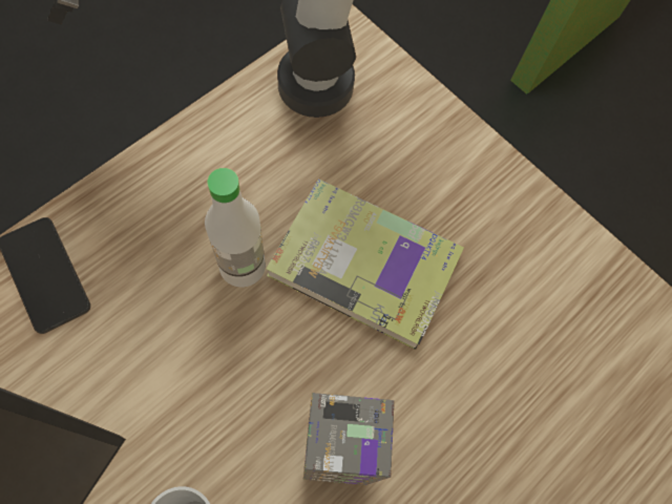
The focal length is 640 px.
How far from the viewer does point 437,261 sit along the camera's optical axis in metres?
0.817

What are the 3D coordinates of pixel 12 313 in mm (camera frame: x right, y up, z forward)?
(-402, -76, 789)

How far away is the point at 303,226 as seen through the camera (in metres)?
0.825

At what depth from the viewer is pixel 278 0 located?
6.280 ft

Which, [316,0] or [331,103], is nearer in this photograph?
[316,0]

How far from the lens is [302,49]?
2.585ft

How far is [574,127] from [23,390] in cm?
157.0

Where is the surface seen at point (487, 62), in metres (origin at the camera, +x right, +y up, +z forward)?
(0.447, 0.558, 1.871)

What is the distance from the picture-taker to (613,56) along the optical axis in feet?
6.252

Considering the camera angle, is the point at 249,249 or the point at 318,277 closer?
the point at 249,249

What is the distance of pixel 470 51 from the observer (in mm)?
1882

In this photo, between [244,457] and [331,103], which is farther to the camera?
[331,103]

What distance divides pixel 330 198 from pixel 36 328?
39.9 centimetres

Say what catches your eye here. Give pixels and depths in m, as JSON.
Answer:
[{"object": "bottle", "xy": [234, 231], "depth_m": 0.674}, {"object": "book", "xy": [365, 263], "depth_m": 0.811}, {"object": "phone", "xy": [44, 275], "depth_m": 0.801}, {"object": "box", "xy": [349, 439], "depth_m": 0.550}]

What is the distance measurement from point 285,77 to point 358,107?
0.115 meters

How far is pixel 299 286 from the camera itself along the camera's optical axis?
803 mm

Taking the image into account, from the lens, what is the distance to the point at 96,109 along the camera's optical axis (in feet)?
5.702

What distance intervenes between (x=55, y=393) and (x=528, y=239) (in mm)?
634
